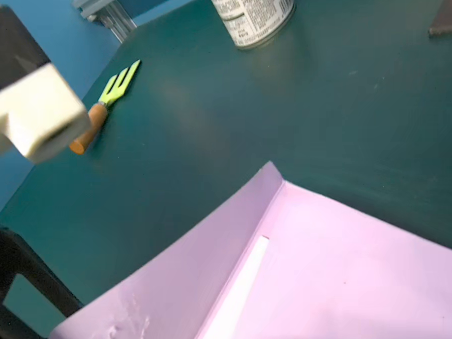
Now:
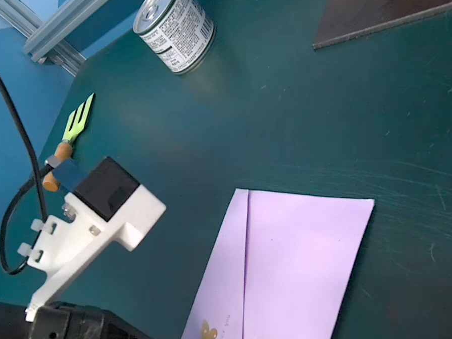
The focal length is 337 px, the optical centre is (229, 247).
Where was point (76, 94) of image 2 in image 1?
[120, 59]
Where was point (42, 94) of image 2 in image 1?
[85, 54]
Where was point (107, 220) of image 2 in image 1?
moved
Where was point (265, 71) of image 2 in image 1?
[357, 55]
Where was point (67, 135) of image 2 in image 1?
[105, 98]
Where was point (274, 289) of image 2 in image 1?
[354, 325]
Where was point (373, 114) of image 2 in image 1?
out of view
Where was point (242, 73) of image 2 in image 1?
[325, 55]
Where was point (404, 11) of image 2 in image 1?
out of view
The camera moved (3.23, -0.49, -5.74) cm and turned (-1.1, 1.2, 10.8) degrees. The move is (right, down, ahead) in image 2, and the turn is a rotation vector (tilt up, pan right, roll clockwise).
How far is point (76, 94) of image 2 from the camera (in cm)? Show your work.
Match in image 1: (120, 59)
Lens distortion: small, but non-square pixels can throw off triangulation
Depth by eye: about 66.0 cm
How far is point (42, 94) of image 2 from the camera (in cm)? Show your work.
Match in image 1: (85, 54)
Lens distortion: small, but non-square pixels can throw off triangulation
Depth by eye: about 66.3 cm
